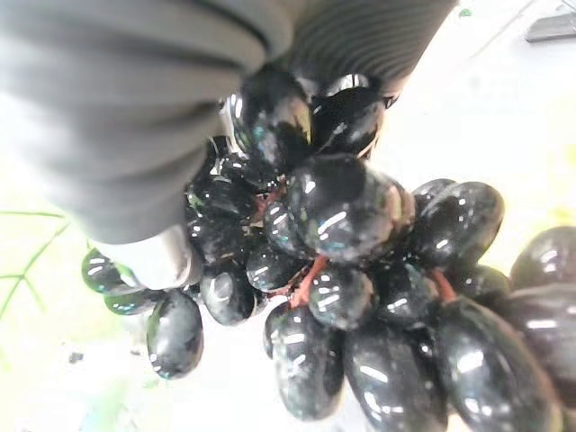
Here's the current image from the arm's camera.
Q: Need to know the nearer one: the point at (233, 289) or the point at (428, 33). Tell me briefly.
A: Pretty sure it's the point at (428, 33).
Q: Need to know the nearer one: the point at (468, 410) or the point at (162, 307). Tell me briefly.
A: Pretty sure it's the point at (468, 410).
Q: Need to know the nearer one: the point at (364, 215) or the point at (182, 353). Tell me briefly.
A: Pretty sure it's the point at (364, 215).
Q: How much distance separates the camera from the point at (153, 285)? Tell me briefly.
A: Roughly 7.3 cm.
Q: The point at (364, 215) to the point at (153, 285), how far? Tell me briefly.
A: Estimated: 5.4 cm.
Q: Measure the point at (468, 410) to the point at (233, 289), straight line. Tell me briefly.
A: About 6.5 cm, straight-line.
